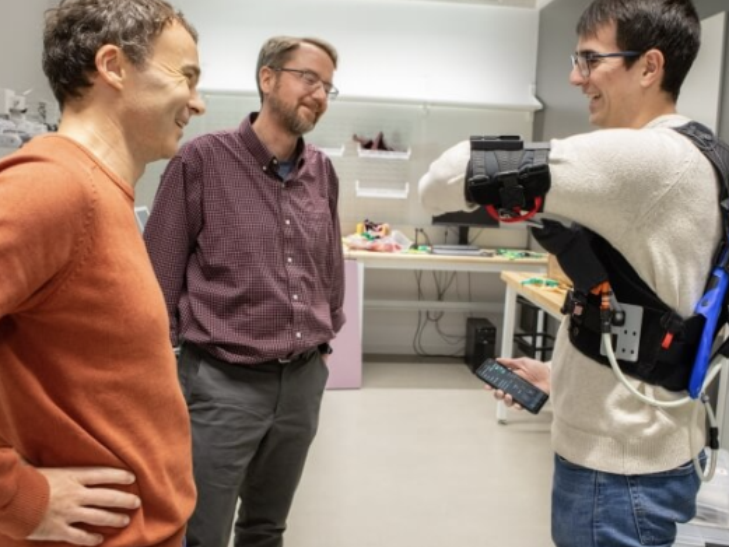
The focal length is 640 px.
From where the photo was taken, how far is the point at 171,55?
3.03 ft

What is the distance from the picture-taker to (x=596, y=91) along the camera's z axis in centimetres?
107

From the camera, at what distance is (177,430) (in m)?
0.89

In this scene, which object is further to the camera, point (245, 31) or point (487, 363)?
point (245, 31)

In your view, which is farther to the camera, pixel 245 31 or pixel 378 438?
pixel 245 31

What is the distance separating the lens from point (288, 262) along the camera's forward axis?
1.74 meters

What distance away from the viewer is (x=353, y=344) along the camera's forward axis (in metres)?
4.35

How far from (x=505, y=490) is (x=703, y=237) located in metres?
2.32

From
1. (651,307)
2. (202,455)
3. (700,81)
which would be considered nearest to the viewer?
(651,307)

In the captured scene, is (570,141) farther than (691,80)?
No

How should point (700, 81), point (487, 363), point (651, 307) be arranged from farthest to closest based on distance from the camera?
1. point (700, 81)
2. point (487, 363)
3. point (651, 307)

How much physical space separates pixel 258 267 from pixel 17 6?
12.5 ft

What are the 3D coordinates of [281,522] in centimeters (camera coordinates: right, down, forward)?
(-24, 72, 188)

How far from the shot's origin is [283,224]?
1740mm

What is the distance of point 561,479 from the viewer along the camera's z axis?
1102mm

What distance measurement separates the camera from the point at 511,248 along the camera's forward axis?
5.15 metres

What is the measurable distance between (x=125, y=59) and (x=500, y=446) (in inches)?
121

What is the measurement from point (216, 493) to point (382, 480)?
1513mm

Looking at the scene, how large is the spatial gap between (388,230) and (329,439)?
1885 millimetres

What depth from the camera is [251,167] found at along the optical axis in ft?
5.72

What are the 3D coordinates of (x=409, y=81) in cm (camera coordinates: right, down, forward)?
(35, -149, 491)

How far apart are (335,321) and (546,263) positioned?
285 cm

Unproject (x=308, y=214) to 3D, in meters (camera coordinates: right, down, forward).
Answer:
(-0.16, -0.17, 1.81)
